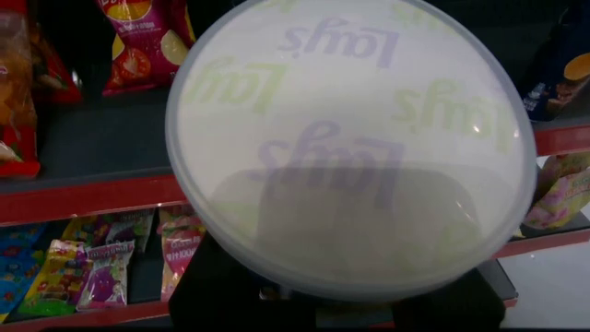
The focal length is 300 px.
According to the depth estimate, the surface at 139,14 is 40.4 centimetres from the camera.
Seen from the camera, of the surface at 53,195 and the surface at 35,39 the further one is the surface at 35,39.
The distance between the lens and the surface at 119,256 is 67.9 centimetres.
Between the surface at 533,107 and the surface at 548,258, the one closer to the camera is the surface at 533,107.
